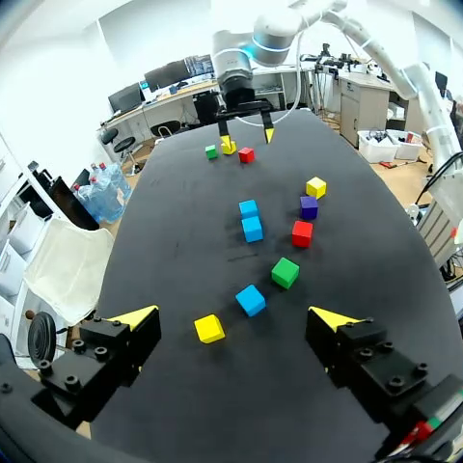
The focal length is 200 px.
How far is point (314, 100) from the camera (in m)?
2.14
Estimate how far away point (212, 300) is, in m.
0.31
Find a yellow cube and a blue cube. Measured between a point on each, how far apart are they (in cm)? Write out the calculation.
Yellow cube: at (210, 329), depth ≈ 25.1 cm
Blue cube: at (251, 300), depth ≈ 26.6 cm
Difference in the image plane ≈ 6.6 cm
Depth difference = 26.6 - 25.1 = 1.5 cm
Total distance = √(difference in the image plane² + depth difference²) = √(6.6² + 1.5²) = 6.8 cm
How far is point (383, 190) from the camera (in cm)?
36.9
